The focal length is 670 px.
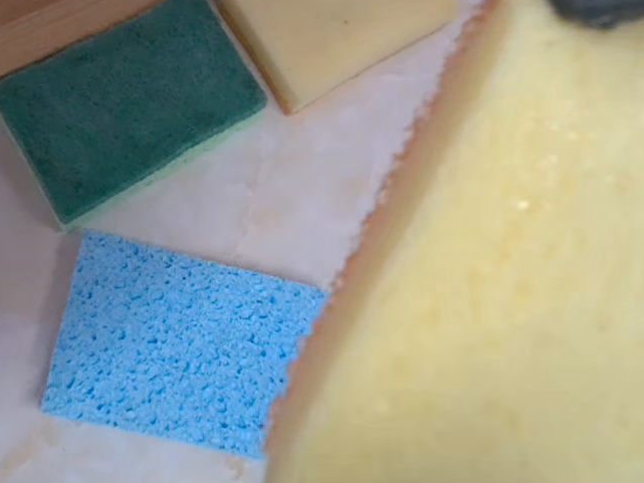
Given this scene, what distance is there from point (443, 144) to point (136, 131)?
0.761 ft

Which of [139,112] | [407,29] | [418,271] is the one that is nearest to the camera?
[418,271]

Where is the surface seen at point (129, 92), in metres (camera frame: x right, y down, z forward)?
(-0.091, -0.066, 0.302)

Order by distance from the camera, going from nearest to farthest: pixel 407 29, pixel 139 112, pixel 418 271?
pixel 418 271
pixel 139 112
pixel 407 29

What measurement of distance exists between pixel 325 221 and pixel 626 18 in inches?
10.11

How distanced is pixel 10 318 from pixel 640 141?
262 mm

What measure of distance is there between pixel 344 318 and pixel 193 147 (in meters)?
0.23

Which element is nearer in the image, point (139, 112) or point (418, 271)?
point (418, 271)

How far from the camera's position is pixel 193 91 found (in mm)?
314

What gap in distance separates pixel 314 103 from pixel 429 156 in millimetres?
268

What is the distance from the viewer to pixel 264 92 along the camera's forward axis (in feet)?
1.07

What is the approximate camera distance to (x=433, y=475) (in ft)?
0.32

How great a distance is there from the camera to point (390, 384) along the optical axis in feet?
0.31

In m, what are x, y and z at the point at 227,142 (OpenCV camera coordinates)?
(-0.050, -0.048, 0.336)

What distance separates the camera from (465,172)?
9.3 centimetres

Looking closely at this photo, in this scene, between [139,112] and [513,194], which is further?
[139,112]

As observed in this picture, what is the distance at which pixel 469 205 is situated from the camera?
0.09 metres

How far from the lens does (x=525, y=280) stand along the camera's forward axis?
0.314 ft

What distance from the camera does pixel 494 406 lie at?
0.320 feet

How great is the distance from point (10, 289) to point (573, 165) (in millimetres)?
258

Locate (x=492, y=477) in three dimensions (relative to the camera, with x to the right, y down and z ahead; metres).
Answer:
(0.022, 0.030, 0.099)

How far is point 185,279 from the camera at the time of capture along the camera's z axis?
0.30 m
